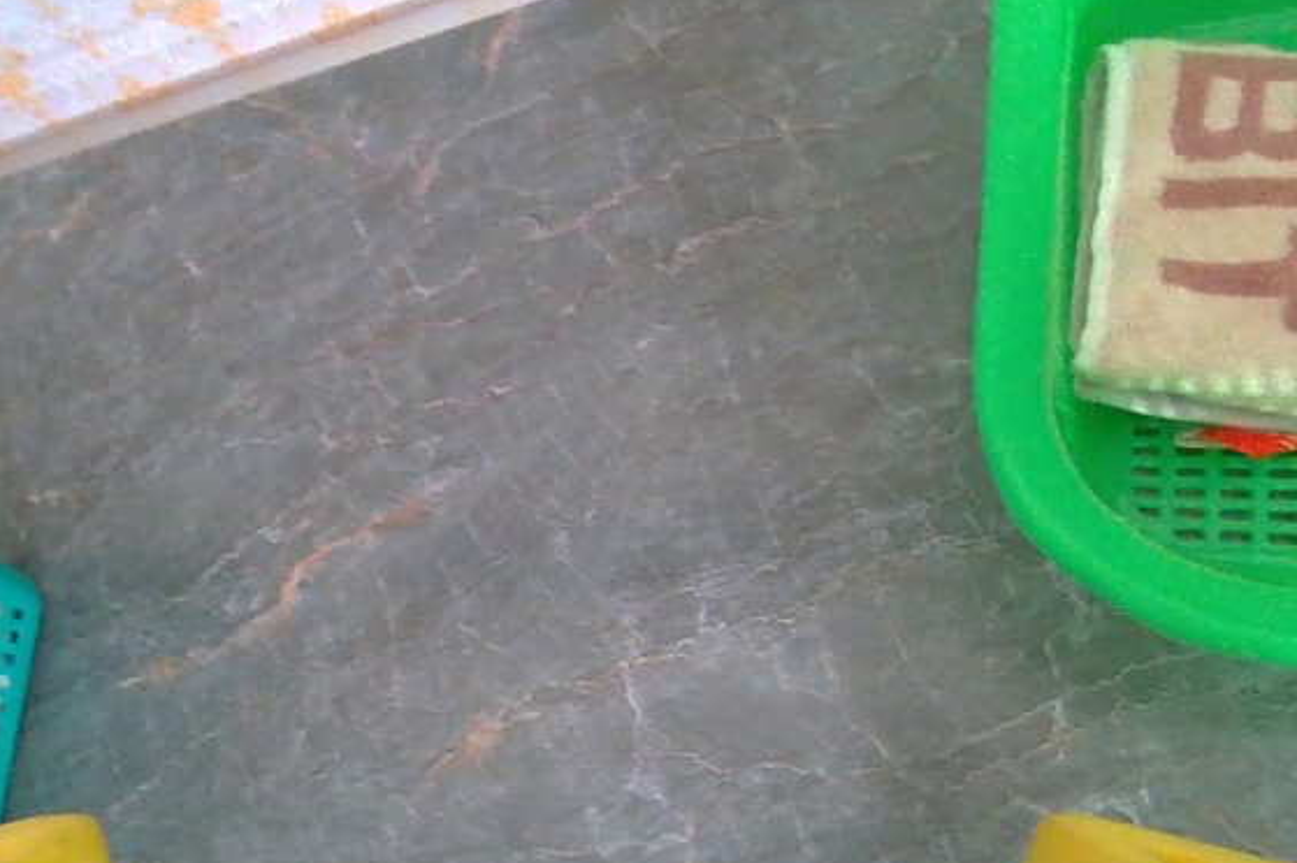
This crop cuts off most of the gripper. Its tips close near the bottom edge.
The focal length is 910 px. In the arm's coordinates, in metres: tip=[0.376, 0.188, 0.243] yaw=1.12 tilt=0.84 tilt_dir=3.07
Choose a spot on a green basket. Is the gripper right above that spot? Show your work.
Green basket: pixel (1029, 446)
Spot straight below the gripper: (833, 822)
Gap right in the image ≈ 0.064 m
Gap up in the image ≈ 0.084 m
Image right, in the arm's axes = (cos(yaw), sin(yaw)) = (cos(1.12), sin(1.12)) = (0.436, 0.900)
Image up, in the arm's axes = (-sin(yaw), cos(yaw)) = (-0.900, 0.436)
Move = gap right · image right + gap up · image up = 0.064 · (0.436, 0.900) + 0.084 · (-0.900, 0.436) = (-0.048, 0.094) m
Goal = tip + move = (0.376, 0.188) + (-0.048, 0.094) = (0.328, 0.282) m
Length of the move = √((-0.048)² + 0.094²) = 0.106 m
Lined up (within 0.02 m)? 0.106 ≥ 0.02, so no
